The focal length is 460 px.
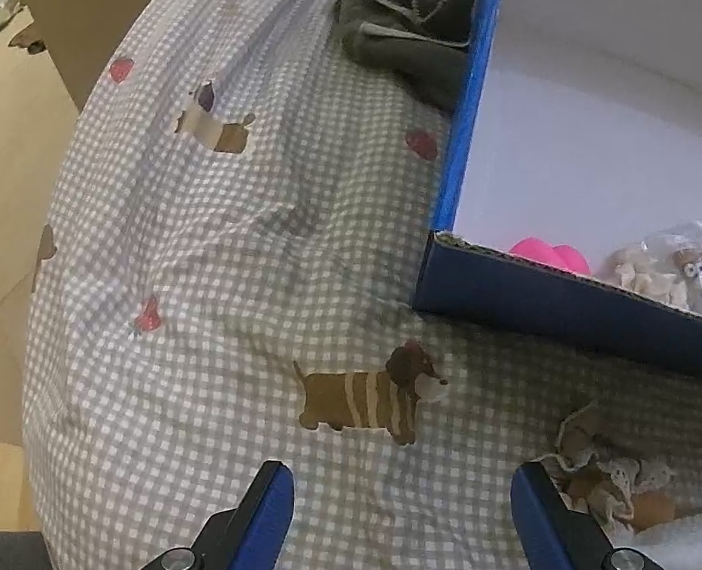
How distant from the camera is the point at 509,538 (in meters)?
0.165

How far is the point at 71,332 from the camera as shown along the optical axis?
212 mm

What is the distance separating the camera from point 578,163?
0.248m

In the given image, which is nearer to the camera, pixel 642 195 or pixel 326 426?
pixel 326 426

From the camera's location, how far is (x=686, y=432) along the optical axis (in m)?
0.192

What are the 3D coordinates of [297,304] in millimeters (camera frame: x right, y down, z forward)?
(-26, 9, 226)

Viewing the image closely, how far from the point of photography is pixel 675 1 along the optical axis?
7.76 inches

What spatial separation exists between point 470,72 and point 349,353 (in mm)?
127

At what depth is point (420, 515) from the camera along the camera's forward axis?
6.55 inches

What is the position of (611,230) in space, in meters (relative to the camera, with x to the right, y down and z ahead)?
(0.147, -0.035, 0.235)

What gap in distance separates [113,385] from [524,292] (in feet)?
0.624

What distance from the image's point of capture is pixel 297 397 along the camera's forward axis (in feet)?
0.669

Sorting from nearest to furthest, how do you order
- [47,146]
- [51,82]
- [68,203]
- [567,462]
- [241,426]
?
[567,462] < [241,426] < [68,203] < [47,146] < [51,82]

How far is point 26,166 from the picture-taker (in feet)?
3.411

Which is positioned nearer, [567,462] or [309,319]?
[567,462]

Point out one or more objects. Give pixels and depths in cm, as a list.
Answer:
- dark grey garment [407,23]: 31.6 cm
- checked bedsheet [256,258]: 23.9 cm

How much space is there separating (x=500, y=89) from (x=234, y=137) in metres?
0.171

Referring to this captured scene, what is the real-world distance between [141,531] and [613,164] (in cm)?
31.8
